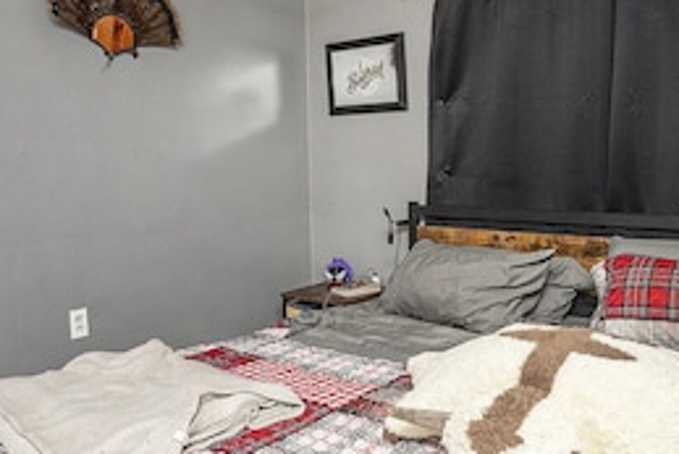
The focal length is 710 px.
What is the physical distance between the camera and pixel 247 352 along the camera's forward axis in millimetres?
2424

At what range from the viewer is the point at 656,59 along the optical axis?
265 cm

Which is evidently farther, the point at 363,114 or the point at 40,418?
the point at 363,114

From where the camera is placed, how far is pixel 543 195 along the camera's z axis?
302 cm

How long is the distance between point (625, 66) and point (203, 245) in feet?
6.90

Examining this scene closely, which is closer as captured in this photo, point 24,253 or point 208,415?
point 208,415

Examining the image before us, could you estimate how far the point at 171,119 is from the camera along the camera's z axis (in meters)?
3.37

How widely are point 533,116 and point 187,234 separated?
171 centimetres

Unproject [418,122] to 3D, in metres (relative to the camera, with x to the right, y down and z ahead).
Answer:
(0.41, -0.54, 3.52)

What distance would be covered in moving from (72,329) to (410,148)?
1.73 metres

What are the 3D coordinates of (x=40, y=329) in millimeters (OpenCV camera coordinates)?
(-1172, 385, 3005)

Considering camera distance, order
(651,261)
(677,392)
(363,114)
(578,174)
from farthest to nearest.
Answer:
(363,114) → (578,174) → (651,261) → (677,392)

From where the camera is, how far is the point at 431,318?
108 inches

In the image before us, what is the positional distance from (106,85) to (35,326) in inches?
40.5

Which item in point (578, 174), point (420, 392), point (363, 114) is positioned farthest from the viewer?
point (363, 114)

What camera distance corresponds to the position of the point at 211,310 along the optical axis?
360 centimetres

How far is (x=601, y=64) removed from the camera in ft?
9.21

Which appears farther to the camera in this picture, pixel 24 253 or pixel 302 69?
pixel 302 69

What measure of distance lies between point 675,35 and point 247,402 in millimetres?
2060

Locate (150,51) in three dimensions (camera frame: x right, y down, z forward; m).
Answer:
(-0.85, -0.82, 3.26)

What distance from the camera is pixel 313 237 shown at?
4.07 m

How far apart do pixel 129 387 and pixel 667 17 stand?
2280 millimetres

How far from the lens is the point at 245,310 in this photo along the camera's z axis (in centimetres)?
376
